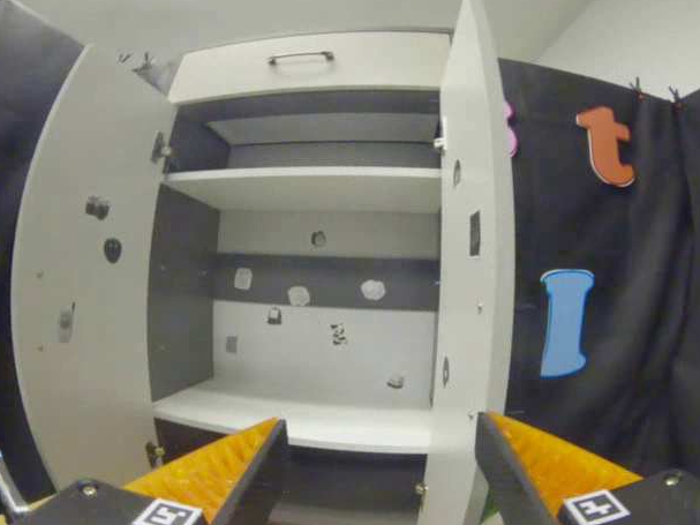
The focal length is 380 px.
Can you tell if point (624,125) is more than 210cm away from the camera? No
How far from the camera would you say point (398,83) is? 20.8in
